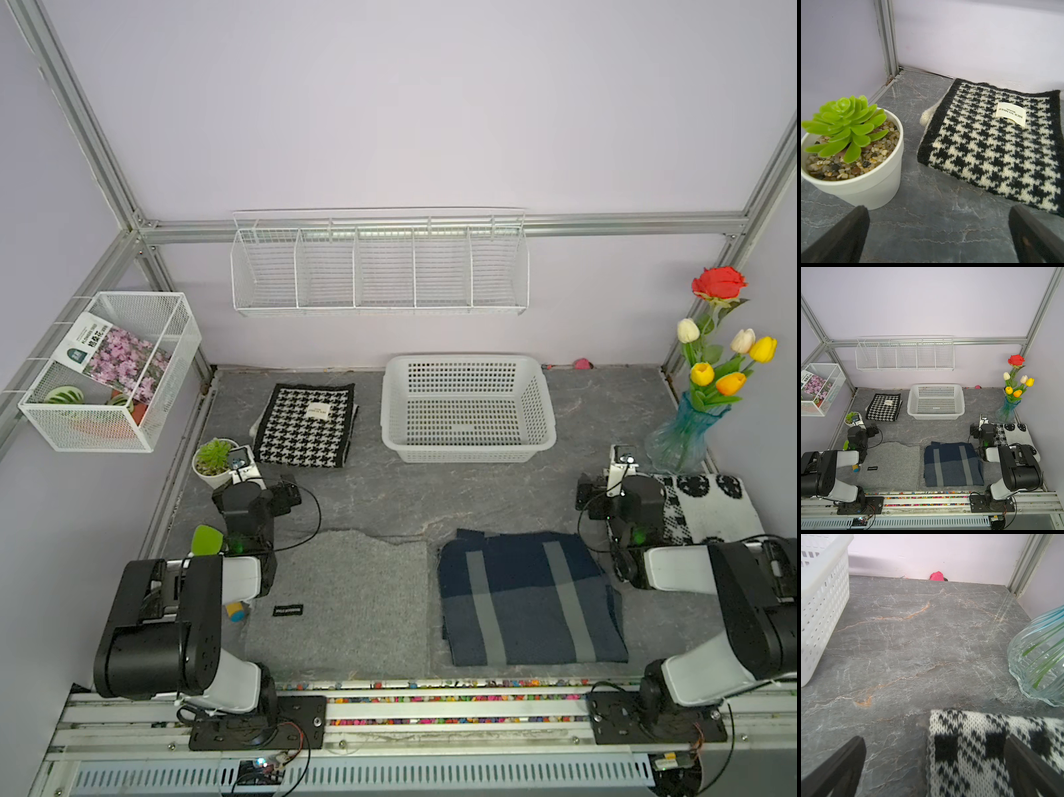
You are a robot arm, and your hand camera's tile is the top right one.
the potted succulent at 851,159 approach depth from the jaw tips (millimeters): 39
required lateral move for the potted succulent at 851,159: left
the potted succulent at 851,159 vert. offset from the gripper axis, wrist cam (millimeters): up by 10
